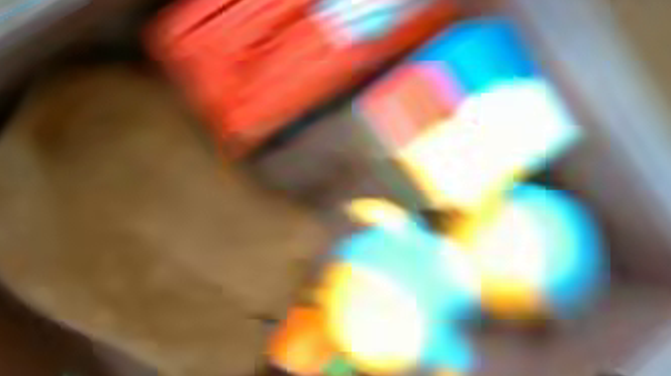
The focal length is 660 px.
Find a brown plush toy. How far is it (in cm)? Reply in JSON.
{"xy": [118, 239], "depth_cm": 17.2}
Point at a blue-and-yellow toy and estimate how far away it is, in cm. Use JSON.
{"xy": [463, 277], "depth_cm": 22.7}
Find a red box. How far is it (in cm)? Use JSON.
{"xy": [292, 15], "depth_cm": 19.0}
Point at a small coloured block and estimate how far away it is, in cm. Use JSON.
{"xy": [484, 124], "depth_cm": 21.6}
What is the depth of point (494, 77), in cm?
21.7
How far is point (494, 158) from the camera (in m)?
0.22
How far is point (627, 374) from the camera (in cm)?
21.9
